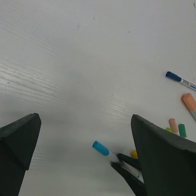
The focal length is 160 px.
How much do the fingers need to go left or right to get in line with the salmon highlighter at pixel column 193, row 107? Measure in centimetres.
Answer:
24.3cm right or so.
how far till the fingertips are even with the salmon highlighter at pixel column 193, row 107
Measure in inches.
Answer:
About 5.5in.
